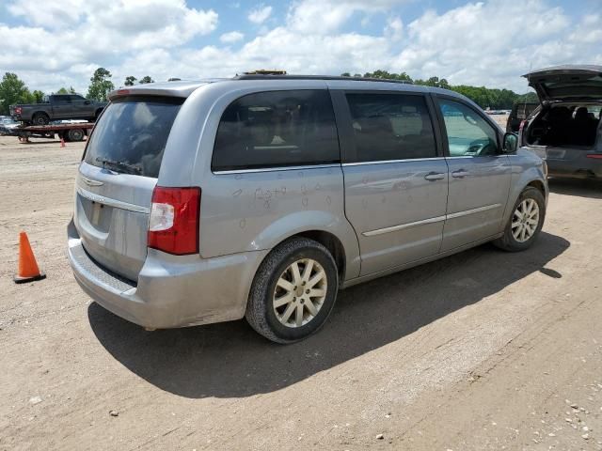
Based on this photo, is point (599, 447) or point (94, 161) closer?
point (599, 447)

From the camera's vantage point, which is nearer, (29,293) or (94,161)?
(94,161)

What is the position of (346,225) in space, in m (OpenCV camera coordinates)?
(0.34, 0.00, 3.60)

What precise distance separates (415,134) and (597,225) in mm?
4151

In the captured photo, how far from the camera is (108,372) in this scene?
313cm

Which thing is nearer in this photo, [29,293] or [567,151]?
[29,293]

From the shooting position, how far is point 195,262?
289 centimetres

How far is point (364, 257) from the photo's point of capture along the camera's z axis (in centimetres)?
382

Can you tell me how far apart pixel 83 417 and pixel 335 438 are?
4.61ft

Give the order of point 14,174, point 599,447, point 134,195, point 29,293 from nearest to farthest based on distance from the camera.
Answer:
point 599,447 < point 134,195 < point 29,293 < point 14,174

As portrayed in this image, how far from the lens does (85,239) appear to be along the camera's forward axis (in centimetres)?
355

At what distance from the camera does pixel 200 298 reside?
2.97 metres

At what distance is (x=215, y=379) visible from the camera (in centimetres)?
306

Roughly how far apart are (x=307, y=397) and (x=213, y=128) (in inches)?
68.1

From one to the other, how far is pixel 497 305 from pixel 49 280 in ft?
13.5

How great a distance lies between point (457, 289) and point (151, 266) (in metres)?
2.84

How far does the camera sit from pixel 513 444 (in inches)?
97.3

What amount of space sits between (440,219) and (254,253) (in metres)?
2.01

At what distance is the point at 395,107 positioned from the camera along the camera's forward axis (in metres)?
4.06

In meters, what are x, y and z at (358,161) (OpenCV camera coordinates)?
(0.44, -0.49, 3.67)

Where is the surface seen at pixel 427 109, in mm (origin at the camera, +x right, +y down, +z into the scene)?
(1128, -1036, 4301)

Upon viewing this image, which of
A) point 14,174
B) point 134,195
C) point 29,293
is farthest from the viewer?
point 14,174

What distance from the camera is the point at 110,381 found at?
3.03m
